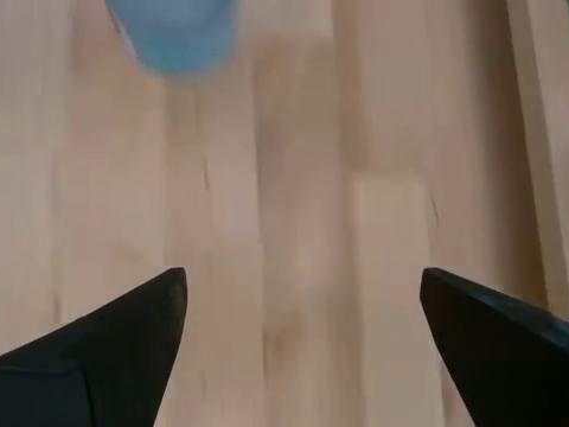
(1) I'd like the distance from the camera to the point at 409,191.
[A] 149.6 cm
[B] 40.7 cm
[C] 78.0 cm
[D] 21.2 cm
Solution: D
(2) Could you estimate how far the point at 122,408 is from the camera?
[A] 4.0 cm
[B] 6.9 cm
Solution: B
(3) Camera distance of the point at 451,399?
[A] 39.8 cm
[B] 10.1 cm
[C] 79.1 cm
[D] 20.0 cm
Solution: D
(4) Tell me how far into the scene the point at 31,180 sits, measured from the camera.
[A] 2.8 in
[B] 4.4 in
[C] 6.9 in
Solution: C
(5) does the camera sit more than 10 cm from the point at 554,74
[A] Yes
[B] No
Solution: A
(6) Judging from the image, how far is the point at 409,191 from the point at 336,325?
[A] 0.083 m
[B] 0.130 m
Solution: A
